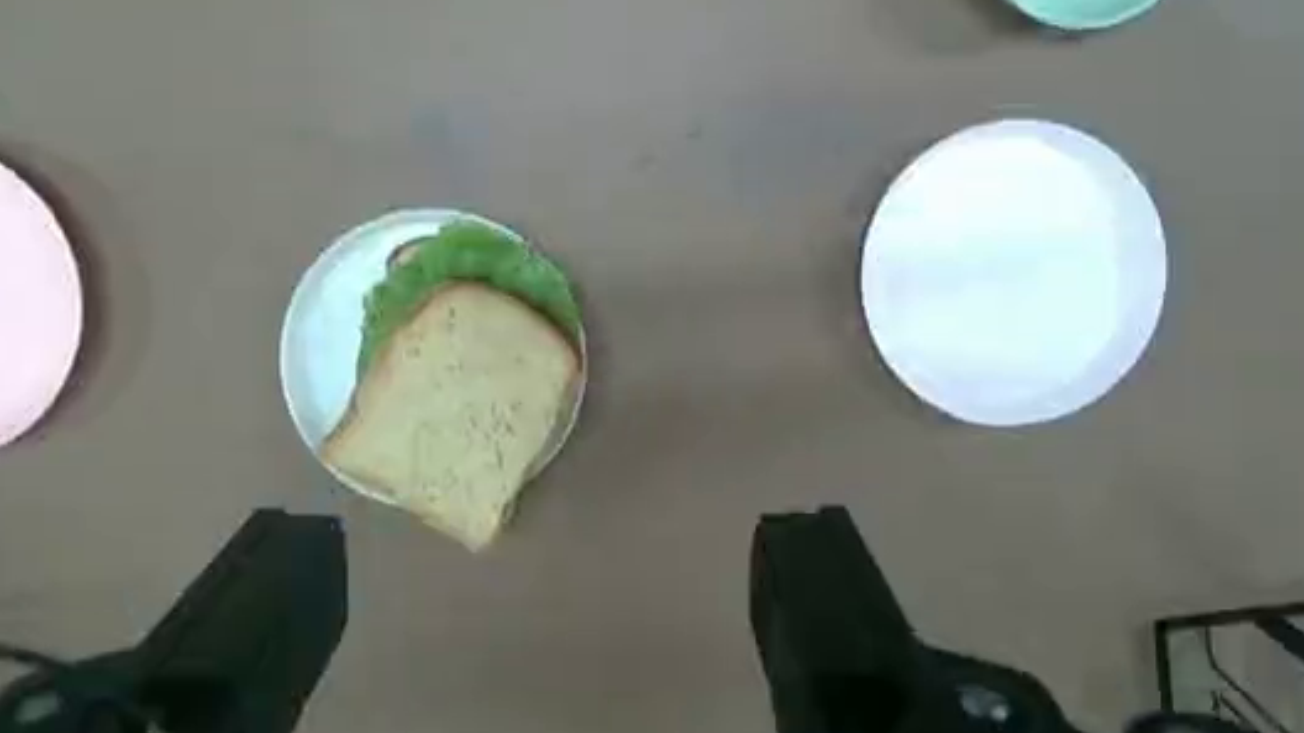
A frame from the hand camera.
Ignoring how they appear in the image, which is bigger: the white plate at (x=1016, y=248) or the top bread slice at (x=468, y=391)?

white plate

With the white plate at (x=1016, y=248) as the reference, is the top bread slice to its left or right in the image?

left

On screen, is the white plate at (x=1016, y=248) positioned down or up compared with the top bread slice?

up

